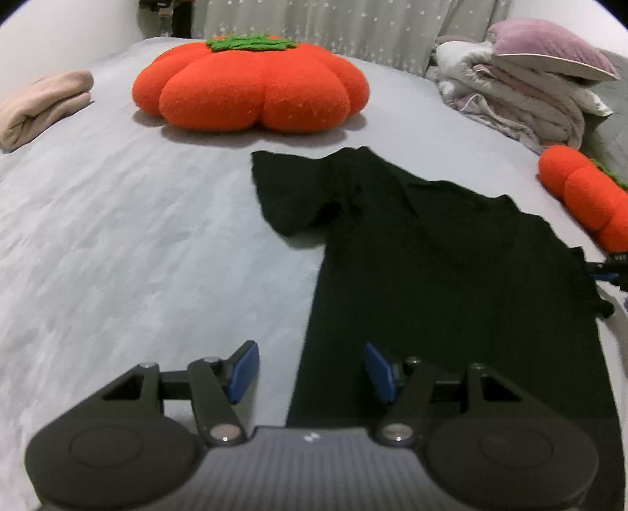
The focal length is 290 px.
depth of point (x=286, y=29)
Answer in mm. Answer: 1561 mm
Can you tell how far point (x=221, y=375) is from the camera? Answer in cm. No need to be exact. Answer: 10 cm
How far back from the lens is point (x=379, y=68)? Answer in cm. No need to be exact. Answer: 93 cm
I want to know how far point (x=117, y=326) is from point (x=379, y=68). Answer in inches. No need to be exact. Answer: 48 in
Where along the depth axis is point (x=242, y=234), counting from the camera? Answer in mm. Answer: 226 mm
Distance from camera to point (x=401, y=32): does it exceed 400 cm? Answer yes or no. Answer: no
